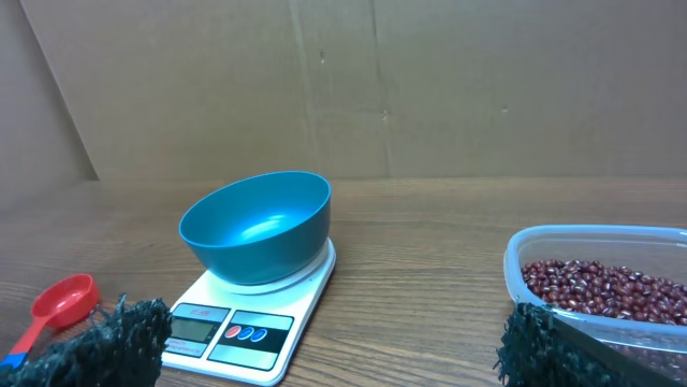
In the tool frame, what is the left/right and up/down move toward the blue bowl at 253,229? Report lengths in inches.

4.6 in left, 6.4 in down

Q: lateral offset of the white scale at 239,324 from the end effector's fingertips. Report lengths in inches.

3.9 in left

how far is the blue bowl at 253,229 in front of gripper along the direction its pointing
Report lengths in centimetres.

32.3 cm

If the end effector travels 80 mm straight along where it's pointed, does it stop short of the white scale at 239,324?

Yes

